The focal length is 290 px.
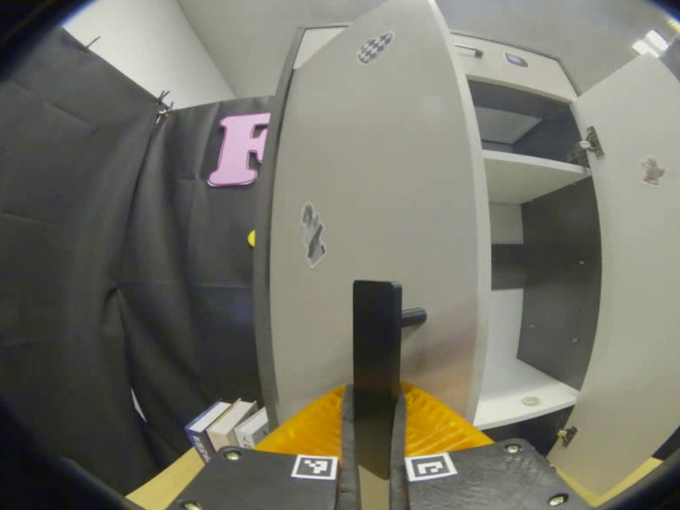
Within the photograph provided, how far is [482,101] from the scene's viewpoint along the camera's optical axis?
0.370 ft

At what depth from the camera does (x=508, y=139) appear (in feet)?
0.519

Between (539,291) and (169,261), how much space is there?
11.25 inches

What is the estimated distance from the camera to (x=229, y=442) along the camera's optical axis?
4.38 inches

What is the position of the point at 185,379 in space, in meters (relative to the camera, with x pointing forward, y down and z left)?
(0.213, 0.133, 0.149)

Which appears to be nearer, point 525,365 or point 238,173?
point 525,365

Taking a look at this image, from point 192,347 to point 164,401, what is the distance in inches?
3.44

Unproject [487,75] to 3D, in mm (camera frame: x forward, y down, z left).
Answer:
(92, -97, -67)

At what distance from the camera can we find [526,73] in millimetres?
90

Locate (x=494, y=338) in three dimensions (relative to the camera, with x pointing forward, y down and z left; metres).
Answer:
(0.164, 0.067, -0.105)

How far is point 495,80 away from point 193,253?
0.251 metres

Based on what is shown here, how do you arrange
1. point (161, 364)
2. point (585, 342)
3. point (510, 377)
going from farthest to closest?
1. point (161, 364)
2. point (510, 377)
3. point (585, 342)

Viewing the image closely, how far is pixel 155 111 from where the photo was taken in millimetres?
237

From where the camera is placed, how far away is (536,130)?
0.421 ft

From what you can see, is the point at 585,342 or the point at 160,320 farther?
the point at 160,320

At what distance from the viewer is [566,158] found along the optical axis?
0.340 ft

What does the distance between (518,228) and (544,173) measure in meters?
0.078

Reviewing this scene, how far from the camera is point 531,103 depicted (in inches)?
3.97

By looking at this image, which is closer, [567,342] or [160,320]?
[567,342]

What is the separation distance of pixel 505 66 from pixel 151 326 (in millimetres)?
337

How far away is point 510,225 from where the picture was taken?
17.0 cm

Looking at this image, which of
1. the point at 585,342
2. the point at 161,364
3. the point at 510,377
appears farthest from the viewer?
the point at 161,364

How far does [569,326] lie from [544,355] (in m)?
0.033
